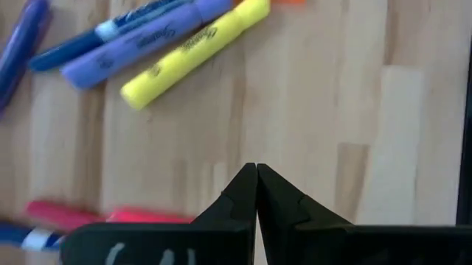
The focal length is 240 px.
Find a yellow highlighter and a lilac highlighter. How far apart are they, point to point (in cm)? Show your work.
Yellow highlighter: at (156, 79), depth ~ 15.6 cm
Lilac highlighter: at (94, 66), depth ~ 14.8 cm
Offset across the image ~ 3.8 cm
Depth offset = 15.6 - 14.8 = 0.8 cm
Distance = sqrt(offset across the image**2 + depth offset**2) = sqrt(3.8**2 + 0.8**2) = 3.9 cm
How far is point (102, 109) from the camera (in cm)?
16.4
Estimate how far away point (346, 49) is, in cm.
19.9
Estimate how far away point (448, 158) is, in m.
0.22
